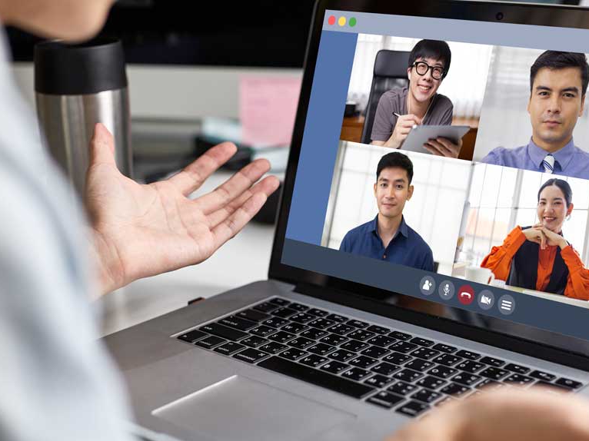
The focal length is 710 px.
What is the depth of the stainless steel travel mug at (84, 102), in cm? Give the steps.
Endpoints: (74, 43), (83, 198)
Actual size ≈ 19.8 cm
Apparent size = √((83 - 74)² + (198 - 43)²) = 155 px
Distance from the camera = focal length × actual size / apparent size = 710 × 19.8 / 155 = 90.7 cm
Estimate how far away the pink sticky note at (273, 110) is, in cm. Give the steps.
Endpoints: (269, 74), (269, 146)
Actual size ≈ 12.9 cm
Apparent size = 146 - 74 = 72 px
Distance from the camera = focal length × actual size / apparent size = 710 × 12.9 / 72 = 127.2 cm
